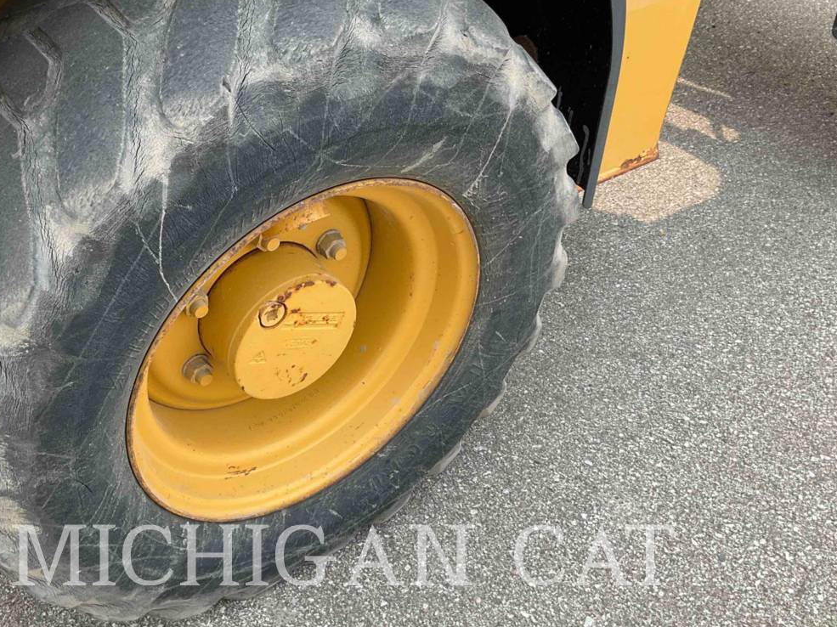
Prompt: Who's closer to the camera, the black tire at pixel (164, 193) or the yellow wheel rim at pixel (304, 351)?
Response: black tire

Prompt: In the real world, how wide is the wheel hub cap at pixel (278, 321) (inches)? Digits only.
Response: 7

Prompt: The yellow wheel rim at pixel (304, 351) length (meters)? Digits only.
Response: 0.56

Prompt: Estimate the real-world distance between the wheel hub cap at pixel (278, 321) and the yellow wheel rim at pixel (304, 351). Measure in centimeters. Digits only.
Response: 7

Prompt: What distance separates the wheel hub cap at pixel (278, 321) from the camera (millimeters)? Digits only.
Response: 1571

